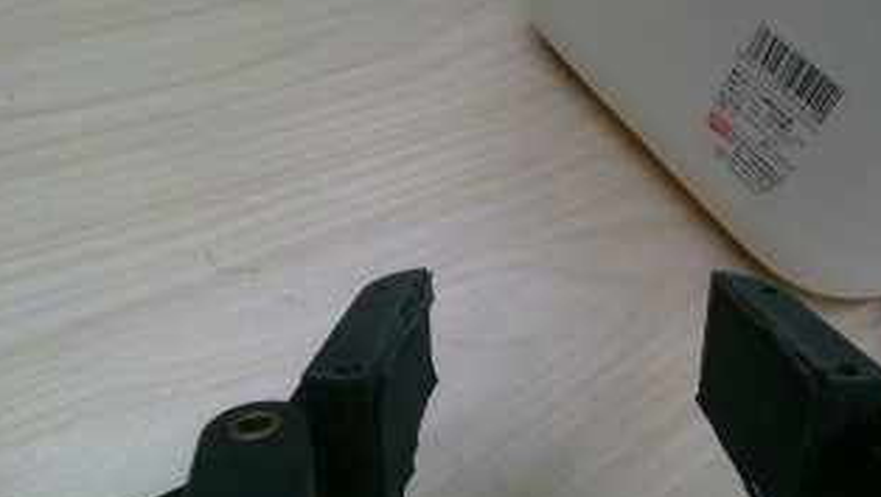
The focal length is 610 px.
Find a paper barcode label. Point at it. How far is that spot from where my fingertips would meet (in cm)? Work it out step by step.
Where the fingertips would meet: pixel (570, 329), depth ≈ 11.4 cm
Paper barcode label: pixel (781, 94), depth ≈ 13.6 cm
Forward = object depth - fingertip depth = 13.6 - 11.4 = 2.2 cm
Right of the fingertips ≈ 4.9 cm
Down from the fingertips ≈ -5.1 cm
Total distance = sqrt(forward^2 + right^2 + down^2) = sqrt(2.2^2 + 4.9^2 + (-5.1)^2) = 7.4 cm
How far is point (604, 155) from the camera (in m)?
0.198
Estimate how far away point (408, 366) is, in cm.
8.3
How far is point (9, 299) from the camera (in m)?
0.146
